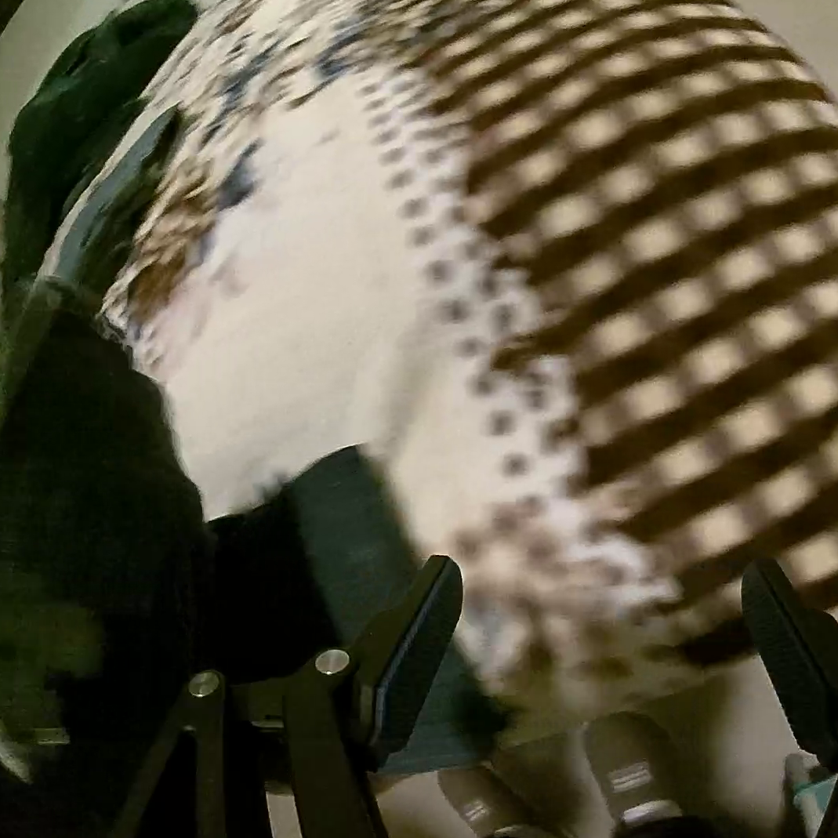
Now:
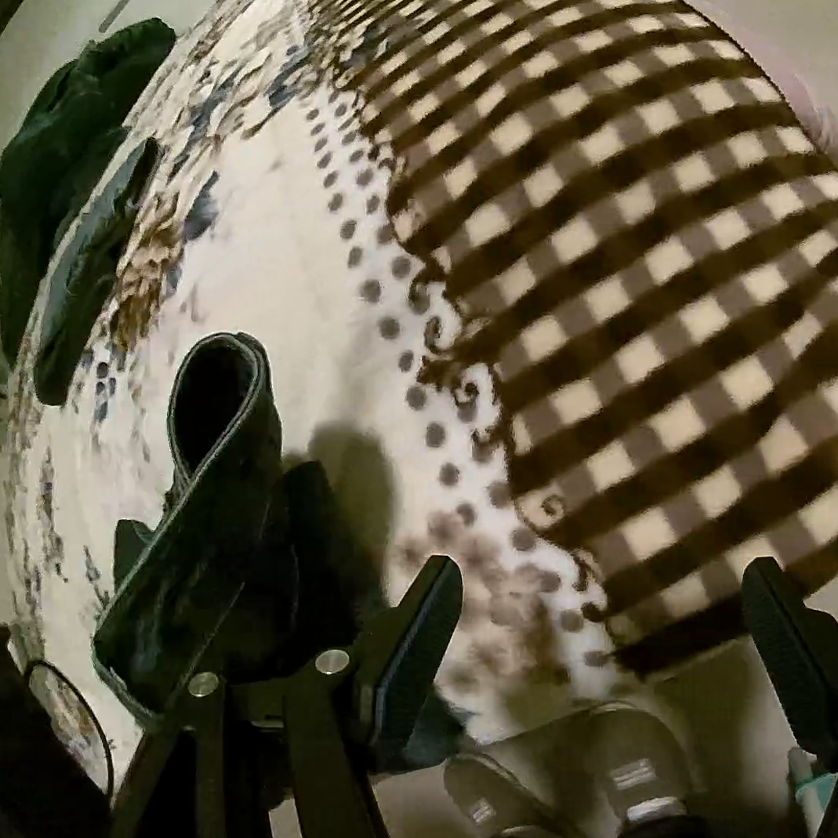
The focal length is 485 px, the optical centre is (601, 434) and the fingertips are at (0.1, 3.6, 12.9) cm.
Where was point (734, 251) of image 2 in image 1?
[803, 265]
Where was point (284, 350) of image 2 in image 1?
[336, 326]
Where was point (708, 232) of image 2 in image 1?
[780, 245]
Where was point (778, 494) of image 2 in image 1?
out of view
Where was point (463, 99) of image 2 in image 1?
[542, 89]
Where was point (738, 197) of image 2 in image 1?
[809, 214]
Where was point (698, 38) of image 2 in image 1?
[769, 56]
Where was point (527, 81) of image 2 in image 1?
[612, 79]
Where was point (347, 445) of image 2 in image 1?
[402, 429]
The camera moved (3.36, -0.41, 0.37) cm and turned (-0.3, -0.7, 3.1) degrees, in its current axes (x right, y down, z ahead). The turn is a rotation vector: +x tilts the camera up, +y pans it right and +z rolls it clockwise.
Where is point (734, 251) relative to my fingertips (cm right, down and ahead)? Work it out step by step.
Same point in image 1: (803, 265)
Lens distortion: too large to triangulate
Estimated depth ≈ 18.7 cm
Right of the camera ≈ 5.5 cm
Down from the camera ≈ -7.7 cm
Offset = (right, down, depth) - fingertips = (5.5, -7.7, 18.7) - (0.1, 3.6, 12.9) = (5.4, -11.3, 5.8) cm
Between the fingers? no
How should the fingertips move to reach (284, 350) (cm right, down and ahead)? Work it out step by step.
Same point in image 1: (336, 326)
Lens distortion: too large to triangulate
Estimated depth ≈ 22.8 cm
Right of the camera ≈ -17.9 cm
Down from the camera ≈ -4.7 cm
Offset = (right, down, depth) - fingertips = (-17.9, -4.7, 22.8) - (0.1, 3.6, 12.9) = (-18.0, -8.3, 9.9) cm
Between the fingers? no
